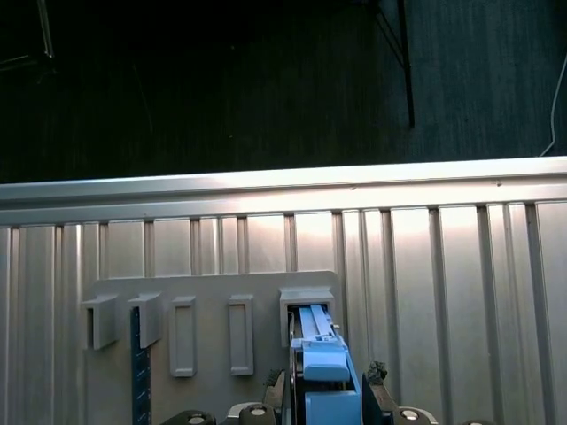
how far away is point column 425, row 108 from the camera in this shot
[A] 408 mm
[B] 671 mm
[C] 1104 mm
C
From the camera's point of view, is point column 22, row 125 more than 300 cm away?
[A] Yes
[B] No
B
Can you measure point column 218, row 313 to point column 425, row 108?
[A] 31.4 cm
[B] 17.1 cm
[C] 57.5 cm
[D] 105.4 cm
D
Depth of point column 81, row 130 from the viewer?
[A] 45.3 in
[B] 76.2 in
A
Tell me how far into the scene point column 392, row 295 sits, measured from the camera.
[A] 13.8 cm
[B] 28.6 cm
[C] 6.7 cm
B
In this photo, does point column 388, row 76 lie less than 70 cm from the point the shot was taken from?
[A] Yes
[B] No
B
